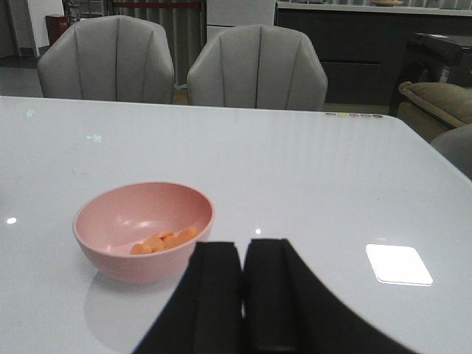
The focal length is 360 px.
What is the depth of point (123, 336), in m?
0.300
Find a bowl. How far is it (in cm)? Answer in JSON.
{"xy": [125, 215], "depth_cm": 39.8}
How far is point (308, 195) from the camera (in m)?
0.524
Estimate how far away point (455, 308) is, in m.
0.340
